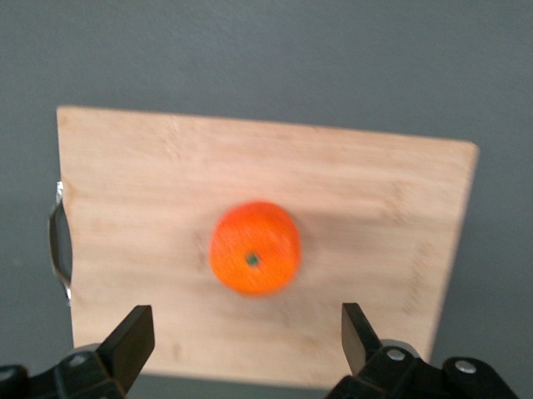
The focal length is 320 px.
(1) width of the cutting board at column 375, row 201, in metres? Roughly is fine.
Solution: about 0.33 metres
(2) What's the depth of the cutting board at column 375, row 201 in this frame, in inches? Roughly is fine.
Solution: about 10 inches
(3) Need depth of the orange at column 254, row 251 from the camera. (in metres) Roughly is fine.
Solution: about 0.22 metres
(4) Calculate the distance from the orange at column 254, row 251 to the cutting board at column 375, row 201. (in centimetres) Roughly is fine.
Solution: about 11 centimetres
